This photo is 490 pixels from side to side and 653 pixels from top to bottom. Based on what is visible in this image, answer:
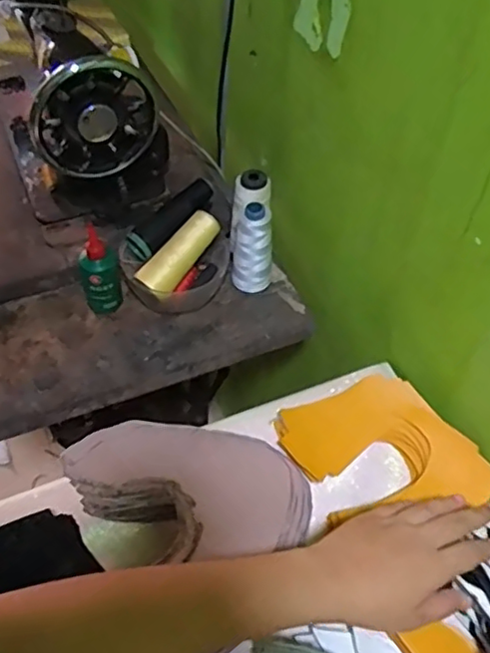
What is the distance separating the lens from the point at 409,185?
55.9 centimetres

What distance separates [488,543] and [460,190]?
0.266 meters

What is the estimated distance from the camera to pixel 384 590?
1.371ft

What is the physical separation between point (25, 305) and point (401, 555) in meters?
0.495

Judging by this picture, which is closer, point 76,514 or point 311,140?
point 76,514

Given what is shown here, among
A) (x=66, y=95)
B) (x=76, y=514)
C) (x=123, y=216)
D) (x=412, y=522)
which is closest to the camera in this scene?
(x=412, y=522)

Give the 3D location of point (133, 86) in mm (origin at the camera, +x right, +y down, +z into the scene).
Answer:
(-120, -258, 666)

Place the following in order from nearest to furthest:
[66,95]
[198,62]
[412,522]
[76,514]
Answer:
[412,522] < [76,514] < [66,95] < [198,62]

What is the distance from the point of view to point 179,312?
71.6 centimetres

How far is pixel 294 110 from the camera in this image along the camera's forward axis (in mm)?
718

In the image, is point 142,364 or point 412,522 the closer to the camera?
point 412,522

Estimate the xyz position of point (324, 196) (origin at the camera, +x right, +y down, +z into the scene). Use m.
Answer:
(0.088, -0.144, 0.708)

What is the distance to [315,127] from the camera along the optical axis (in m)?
0.691

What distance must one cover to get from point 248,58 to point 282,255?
0.819 feet

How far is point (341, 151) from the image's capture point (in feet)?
2.152

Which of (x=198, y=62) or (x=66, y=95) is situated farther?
(x=198, y=62)

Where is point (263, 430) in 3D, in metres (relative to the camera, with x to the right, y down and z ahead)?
(0.018, 0.101, 0.622)

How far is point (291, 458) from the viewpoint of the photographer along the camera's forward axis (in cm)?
57.9

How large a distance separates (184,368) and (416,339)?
0.242 meters

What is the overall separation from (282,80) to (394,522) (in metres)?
0.500

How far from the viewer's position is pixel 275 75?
73.5 cm

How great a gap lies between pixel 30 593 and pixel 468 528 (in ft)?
1.018

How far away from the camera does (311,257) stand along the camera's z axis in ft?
2.596
